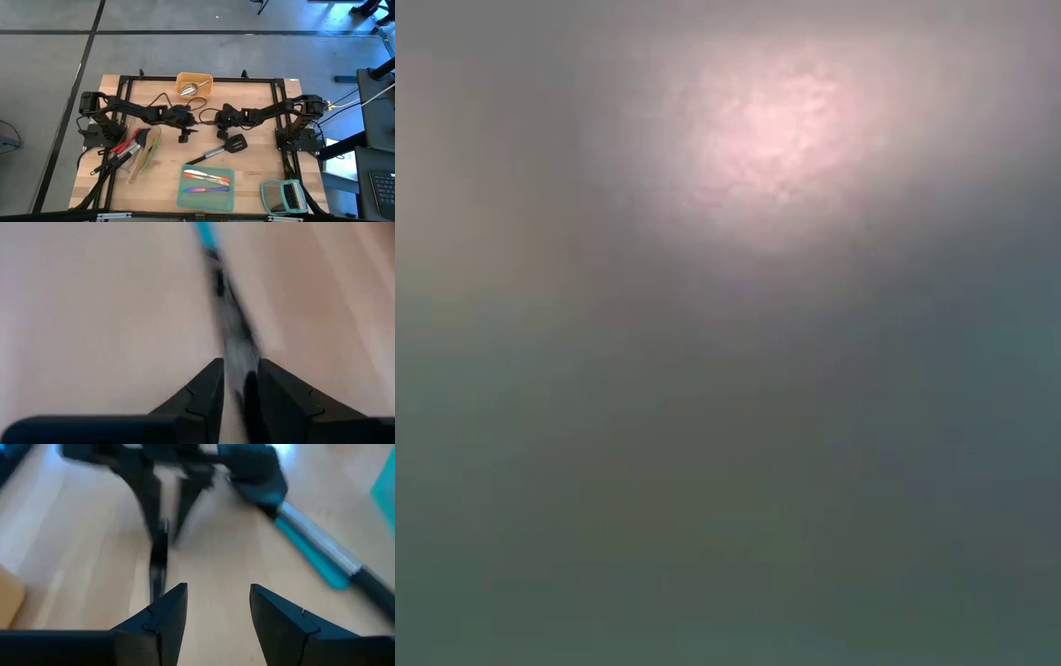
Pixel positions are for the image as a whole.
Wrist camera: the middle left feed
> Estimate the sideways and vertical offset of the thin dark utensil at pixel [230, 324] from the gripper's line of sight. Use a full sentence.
The horizontal and vertical correction to target the thin dark utensil at pixel [230, 324] is 0.5 cm left and 1.2 cm up.
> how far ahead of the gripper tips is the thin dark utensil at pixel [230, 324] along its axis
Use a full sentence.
The axial distance from the jaws to the thin dark utensil at pixel [230, 324] is 2.8 cm.
